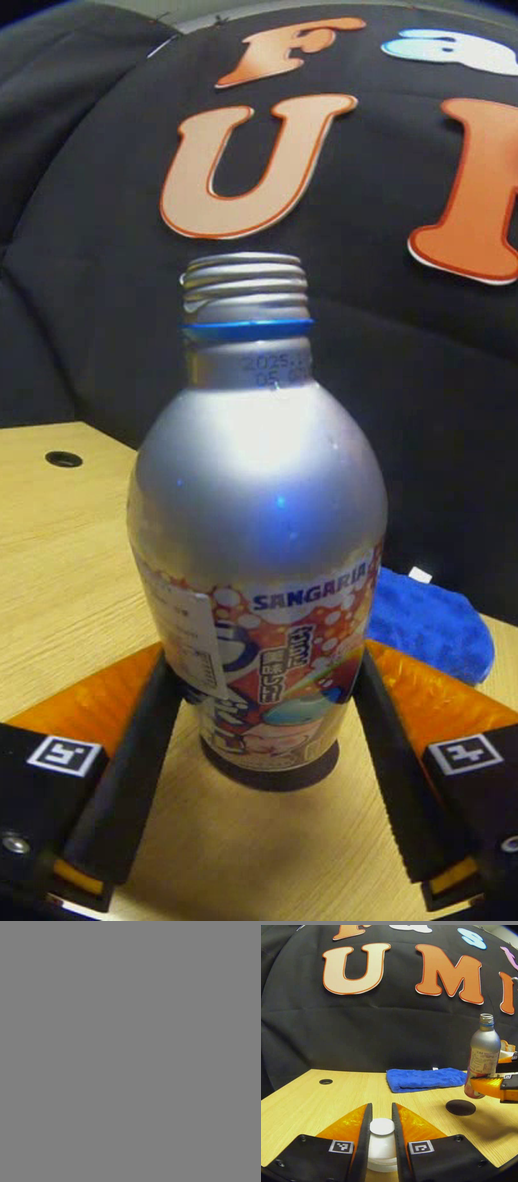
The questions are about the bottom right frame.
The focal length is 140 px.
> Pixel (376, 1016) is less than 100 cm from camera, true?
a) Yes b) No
a)
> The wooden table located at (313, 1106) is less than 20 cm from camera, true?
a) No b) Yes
a)
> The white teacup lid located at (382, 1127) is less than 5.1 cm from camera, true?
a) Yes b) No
b)
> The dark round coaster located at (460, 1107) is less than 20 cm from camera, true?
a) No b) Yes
a)
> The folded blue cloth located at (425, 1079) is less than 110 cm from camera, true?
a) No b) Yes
b)
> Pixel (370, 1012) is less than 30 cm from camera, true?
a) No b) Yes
a)
